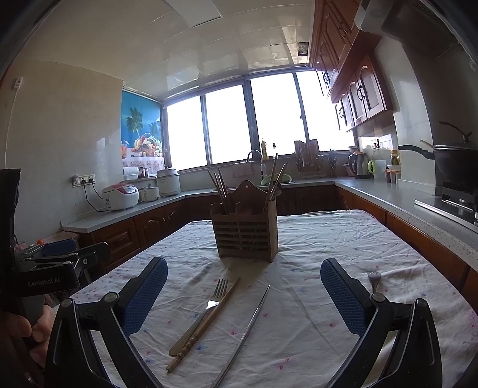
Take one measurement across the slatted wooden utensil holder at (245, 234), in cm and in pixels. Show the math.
Real span ≈ 18.9 cm
Edges: (242, 182), (245, 257)
Span in pixels = sqrt((245 - 242)^2 + (257 - 182)^2) = 75 px
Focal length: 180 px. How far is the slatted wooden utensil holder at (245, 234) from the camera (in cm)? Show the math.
Depth = focal length * real span / span in pixels = 180 * 18.9 / 75 = 45.4 cm
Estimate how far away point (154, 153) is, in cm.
231.0
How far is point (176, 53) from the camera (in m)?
1.316
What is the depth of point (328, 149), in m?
2.018
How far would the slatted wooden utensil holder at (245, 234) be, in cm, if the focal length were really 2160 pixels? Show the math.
Depth = focal length * real span / span in pixels = 2160 * 18.9 / 75 = 544.3 cm
